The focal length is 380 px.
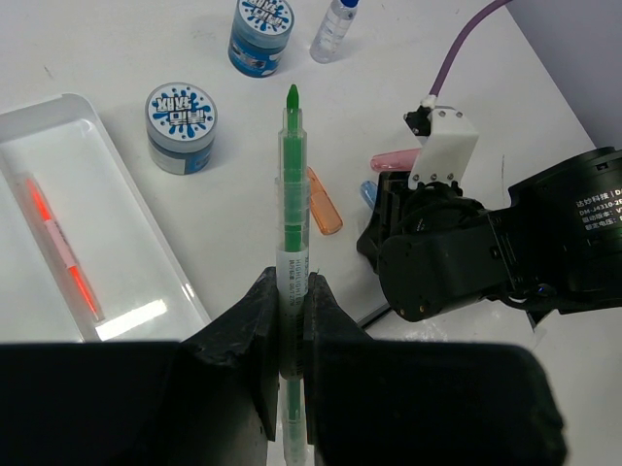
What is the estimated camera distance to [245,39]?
408 millimetres

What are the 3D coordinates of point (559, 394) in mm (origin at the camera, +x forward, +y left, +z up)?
(487, -320, -205)

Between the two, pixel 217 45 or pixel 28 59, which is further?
pixel 217 45

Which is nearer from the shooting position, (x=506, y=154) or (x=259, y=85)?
(x=259, y=85)

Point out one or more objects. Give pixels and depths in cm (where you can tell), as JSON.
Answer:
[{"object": "thin green pen", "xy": [292, 194], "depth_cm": 10.4}, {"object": "pink eraser", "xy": [394, 160], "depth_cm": 48.3}, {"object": "tiny clear blue-capped bottle", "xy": [335, 29]}, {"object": "flat white plastic tray", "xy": [136, 233], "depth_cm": 36.7}, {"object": "thin orange pen", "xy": [60, 248], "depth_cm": 33.7}]

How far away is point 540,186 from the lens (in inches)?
8.55

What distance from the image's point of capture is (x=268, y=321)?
0.092 meters

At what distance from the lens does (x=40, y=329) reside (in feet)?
1.049

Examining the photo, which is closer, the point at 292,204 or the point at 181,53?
the point at 292,204

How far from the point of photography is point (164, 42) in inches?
17.07

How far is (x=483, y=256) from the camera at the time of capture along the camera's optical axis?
0.221m

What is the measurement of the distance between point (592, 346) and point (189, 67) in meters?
0.644

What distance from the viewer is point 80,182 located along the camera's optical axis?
1.185ft

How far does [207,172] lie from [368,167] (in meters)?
0.198

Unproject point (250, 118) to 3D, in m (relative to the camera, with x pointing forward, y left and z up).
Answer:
(0.443, 0.071, 0.137)

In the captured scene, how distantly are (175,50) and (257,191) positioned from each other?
0.191 m

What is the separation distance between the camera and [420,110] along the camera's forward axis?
1.085 feet

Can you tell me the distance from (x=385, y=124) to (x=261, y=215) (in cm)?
21.8
